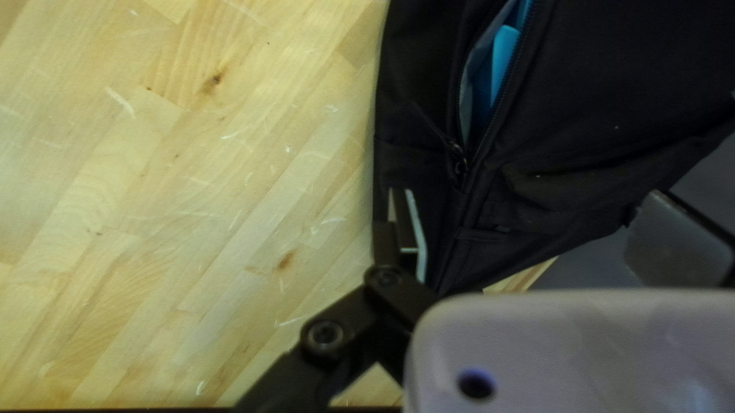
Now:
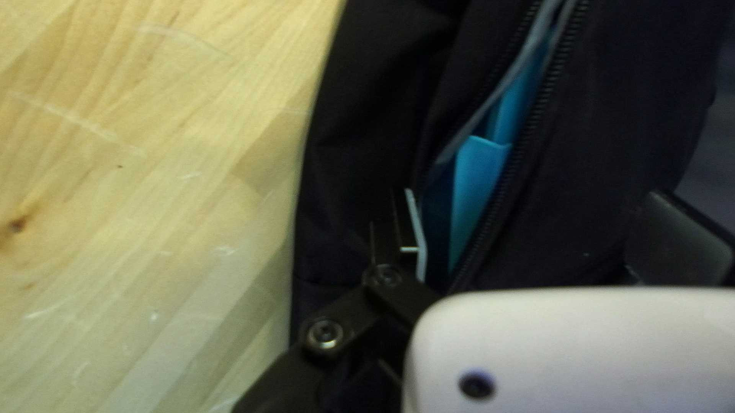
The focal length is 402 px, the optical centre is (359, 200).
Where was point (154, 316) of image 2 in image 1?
[288, 149]
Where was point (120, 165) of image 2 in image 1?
[268, 42]
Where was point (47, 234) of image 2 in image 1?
[231, 86]
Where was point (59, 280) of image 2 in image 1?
[237, 117]
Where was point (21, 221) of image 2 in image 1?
[218, 77]
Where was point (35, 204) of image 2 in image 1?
[225, 66]
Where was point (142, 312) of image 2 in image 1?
[281, 145]
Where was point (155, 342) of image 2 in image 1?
[288, 167]
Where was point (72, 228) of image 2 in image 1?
[243, 83]
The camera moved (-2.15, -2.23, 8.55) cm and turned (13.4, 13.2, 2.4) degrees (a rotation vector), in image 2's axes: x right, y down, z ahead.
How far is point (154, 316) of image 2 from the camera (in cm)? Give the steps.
Same point in image 1: (288, 149)
Lens distortion: small
Corrected for the turn = (288, 149) rotated by (-13.4, -13.2, -2.4) degrees = (186, 249)
Parallax in y = 249 - 316 = -67 px
Pixels from centre = 249 - 200 = 49 px
Depth = (focal length × move down - pixels from centre × move ahead) / parallax = (402 × (-2.23) - 49 × 8.55) / (-67) = (-896.46 - 418.95) / (-67) = -1315.41 / (-67) = 19.6 cm
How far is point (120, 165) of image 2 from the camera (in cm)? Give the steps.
Same point in image 1: (268, 42)
Lens distortion: small
Corrected for the turn = (268, 42) rotated by (-13.4, -13.2, -2.4) degrees = (167, 141)
Parallax in x = 167 - 120 = 47 px
Pixels from centre = 167 - 359 = -192 px
Depth = (focal length × move right - pixels from centre × move ahead) / parallax = (402 × (-2.15) - (-192) × 8.55) / 47 = (-864.3 - (-1641.6)) / 47 = 777.3 / 47 = 16.5 cm
